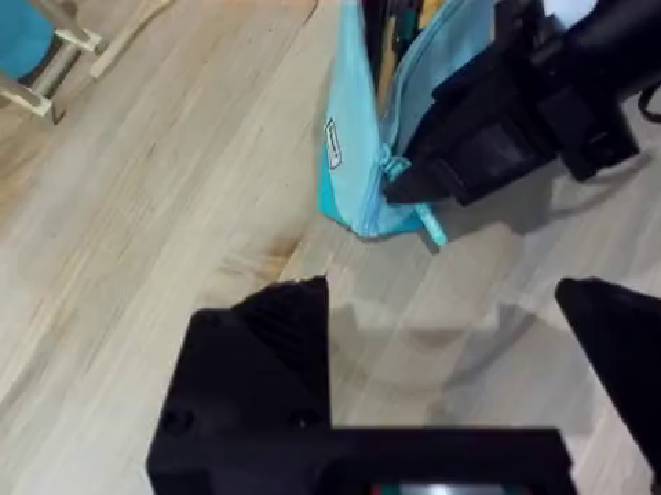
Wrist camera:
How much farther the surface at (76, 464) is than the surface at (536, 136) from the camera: 133mm.
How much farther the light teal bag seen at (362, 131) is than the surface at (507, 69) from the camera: 80mm.
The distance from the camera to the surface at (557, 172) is 360mm.
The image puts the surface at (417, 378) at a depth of 339mm.
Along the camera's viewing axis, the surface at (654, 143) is 356mm out.
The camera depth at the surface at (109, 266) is 387mm.
